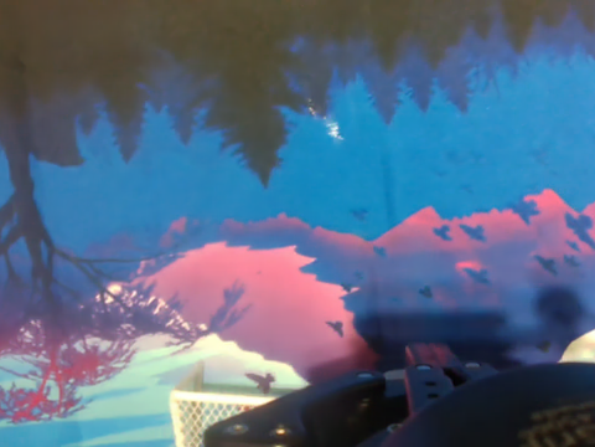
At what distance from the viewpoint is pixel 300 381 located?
14.52 inches

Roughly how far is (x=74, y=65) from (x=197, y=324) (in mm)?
185

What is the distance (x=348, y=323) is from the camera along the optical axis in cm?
36.3

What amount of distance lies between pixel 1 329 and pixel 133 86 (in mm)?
182

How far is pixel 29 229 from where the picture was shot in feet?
1.251

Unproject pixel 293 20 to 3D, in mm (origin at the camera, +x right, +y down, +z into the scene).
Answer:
(-3, -129, 360)

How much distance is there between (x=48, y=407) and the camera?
38.4 centimetres

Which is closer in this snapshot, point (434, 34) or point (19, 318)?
point (434, 34)

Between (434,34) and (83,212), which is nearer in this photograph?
(434,34)

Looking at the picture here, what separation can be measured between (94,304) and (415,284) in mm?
211

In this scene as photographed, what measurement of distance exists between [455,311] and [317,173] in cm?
12.6

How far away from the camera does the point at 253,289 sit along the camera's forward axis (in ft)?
1.210

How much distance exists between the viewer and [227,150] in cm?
36.7

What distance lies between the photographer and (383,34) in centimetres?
35.6

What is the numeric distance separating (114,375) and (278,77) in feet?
0.730

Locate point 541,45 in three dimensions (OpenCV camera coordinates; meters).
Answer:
(0.154, -0.112, 0.347)

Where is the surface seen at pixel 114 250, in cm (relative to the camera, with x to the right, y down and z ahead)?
(-11.9, 1.7, 37.6)

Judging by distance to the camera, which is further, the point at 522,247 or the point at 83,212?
the point at 83,212

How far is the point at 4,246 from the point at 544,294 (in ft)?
1.159

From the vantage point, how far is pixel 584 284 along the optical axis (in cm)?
34.9

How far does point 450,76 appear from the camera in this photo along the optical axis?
35.2cm
